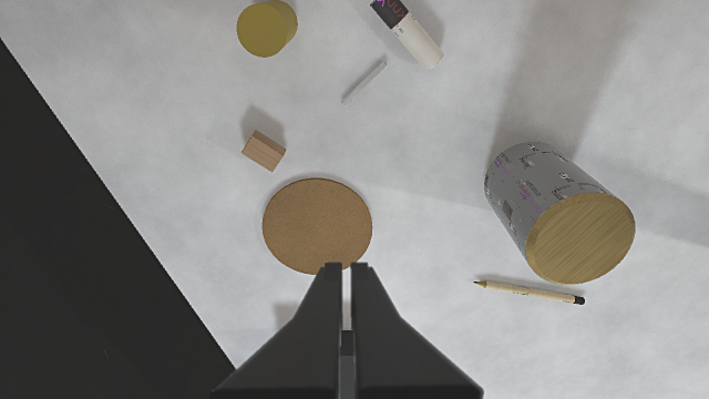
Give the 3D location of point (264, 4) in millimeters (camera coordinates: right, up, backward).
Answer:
(-55, 119, -266)

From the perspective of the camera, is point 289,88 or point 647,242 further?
point 647,242

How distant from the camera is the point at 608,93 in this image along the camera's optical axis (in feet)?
1.179

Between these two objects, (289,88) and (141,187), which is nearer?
(289,88)

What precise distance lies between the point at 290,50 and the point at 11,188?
0.446 meters

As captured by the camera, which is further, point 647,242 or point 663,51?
point 647,242

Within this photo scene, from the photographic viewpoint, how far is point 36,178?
587mm

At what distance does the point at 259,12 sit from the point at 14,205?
47.5 cm

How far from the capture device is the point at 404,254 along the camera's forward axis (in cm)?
42.7

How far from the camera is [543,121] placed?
369 mm

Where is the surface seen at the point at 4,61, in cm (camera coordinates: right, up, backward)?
(-48.6, 19.2, -60.4)

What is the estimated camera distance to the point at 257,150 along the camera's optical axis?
0.359 meters

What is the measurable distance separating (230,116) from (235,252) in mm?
135

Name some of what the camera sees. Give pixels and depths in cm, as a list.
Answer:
- pen (532,292): 44.1 cm
- battery (409,32): 31.9 cm
- cylinder (266,27): 27.1 cm
- can (558,214): 28.4 cm
- coaster (317,225): 40.6 cm
- block (264,151): 36.0 cm

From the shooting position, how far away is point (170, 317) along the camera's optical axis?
2.482 feet

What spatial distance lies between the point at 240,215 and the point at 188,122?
9.5 centimetres

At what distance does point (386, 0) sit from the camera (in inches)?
12.16

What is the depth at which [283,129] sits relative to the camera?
0.368 metres
